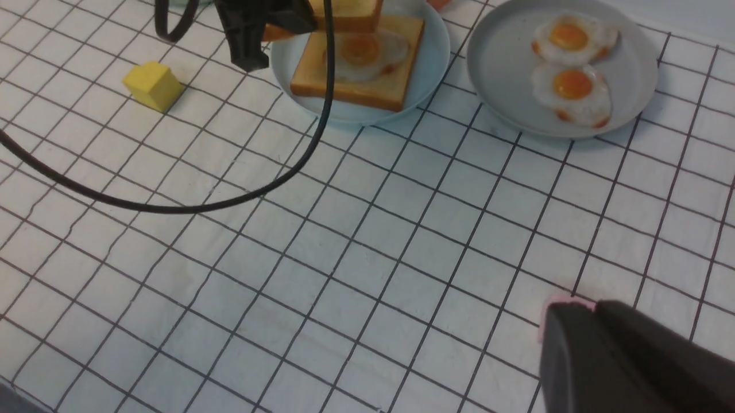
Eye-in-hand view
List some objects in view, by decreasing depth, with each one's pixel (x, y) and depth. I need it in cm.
light blue plate: [433, 58]; 55.2 cm
gray plate: [501, 61]; 55.0 cm
fried egg: [569, 39]; 54.6 cm
fried egg: [360, 58]; 53.0 cm
fried egg: [580, 96]; 52.2 cm
yellow cube: [153, 84]; 52.0 cm

